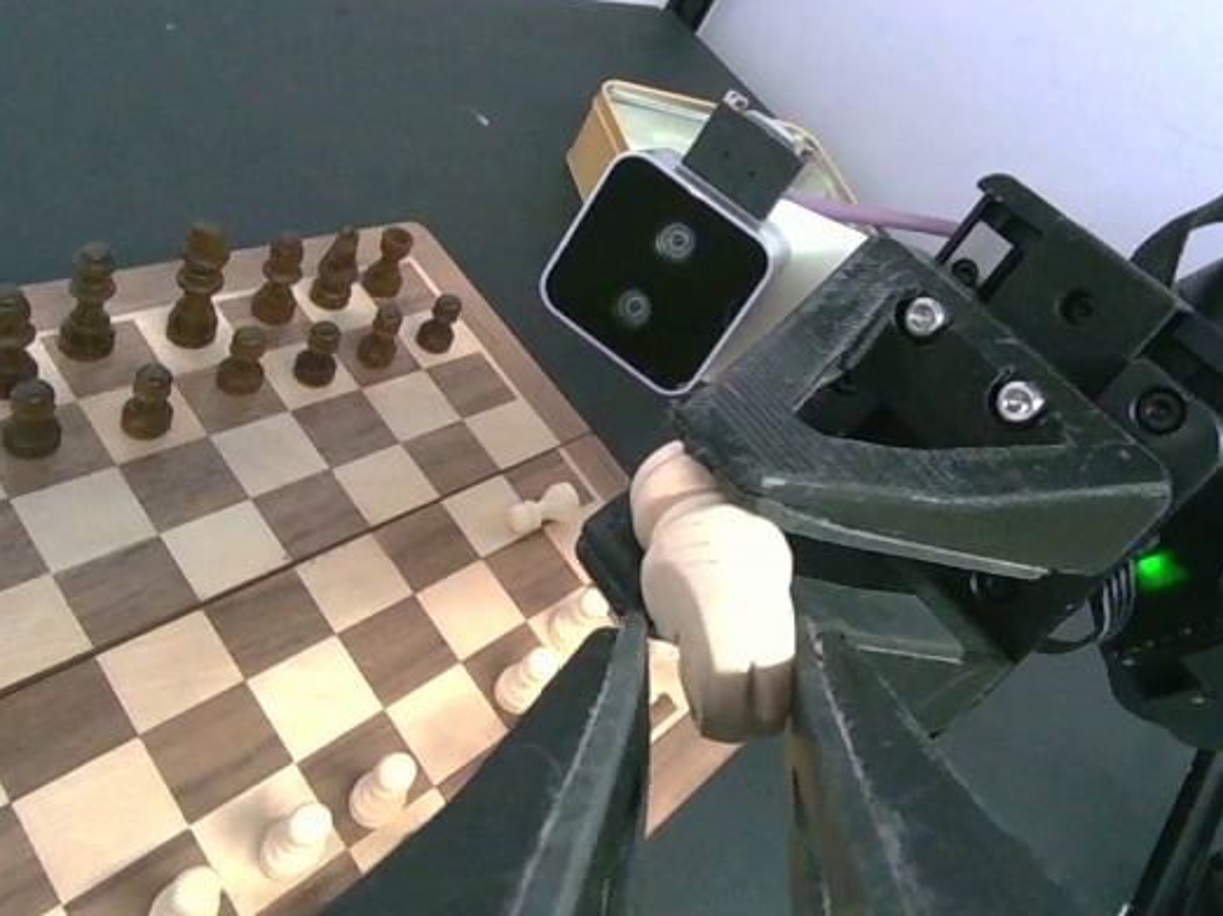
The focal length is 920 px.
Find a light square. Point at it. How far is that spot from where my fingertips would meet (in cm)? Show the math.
Where the fingertips would meet: pixel (720, 676), depth ≈ 9.6 cm
Light square: pixel (104, 816), depth ≈ 24.1 cm
Ahead = object depth − fingertip depth = 24.1 − 9.6 = 14.5 cm
Right of the fingertips ≈ -16.2 cm
Down from the fingertips ≈ 8.8 cm
Total distance = √(ahead² + right² + down²) = √(14.5² + (-16.2)² + 8.8²) = 23.5 cm
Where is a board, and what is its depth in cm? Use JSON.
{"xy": [270, 598], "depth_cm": 29.9}
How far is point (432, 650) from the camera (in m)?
0.315
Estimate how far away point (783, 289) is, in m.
0.200
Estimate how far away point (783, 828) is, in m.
0.364
